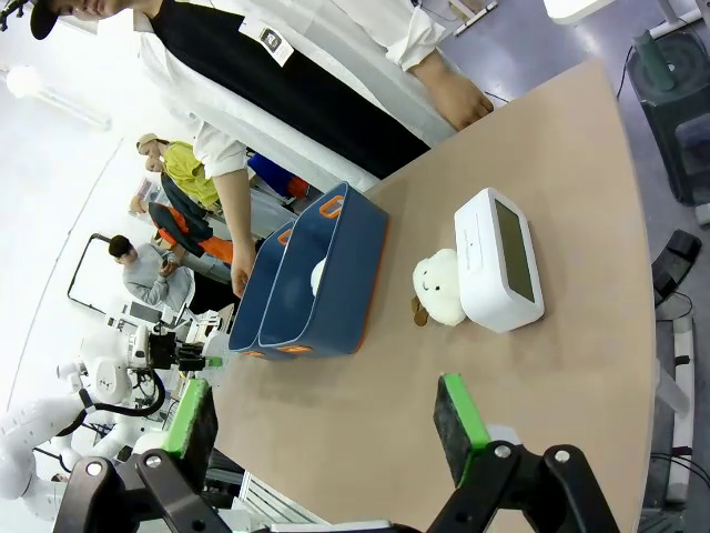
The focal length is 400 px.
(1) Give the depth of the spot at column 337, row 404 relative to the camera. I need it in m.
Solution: 0.579 metres
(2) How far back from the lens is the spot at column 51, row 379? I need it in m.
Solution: 3.352 metres
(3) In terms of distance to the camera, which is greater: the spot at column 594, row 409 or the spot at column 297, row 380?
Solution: the spot at column 297, row 380
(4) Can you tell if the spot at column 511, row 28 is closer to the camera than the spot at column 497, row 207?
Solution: no
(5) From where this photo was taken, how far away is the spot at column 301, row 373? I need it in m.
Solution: 0.719 metres
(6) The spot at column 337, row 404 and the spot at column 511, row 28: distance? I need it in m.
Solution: 2.463 metres
